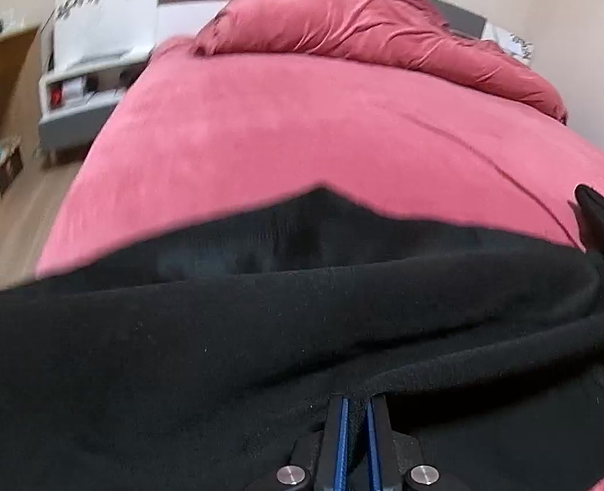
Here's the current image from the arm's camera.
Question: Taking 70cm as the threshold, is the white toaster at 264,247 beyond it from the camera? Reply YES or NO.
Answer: I don't see the white toaster anywhere in the frame.

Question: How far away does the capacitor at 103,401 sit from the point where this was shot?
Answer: This photo doesn't show any capacitor.

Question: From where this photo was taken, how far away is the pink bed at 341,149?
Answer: The camera is 43.9cm from the pink bed at 341,149.

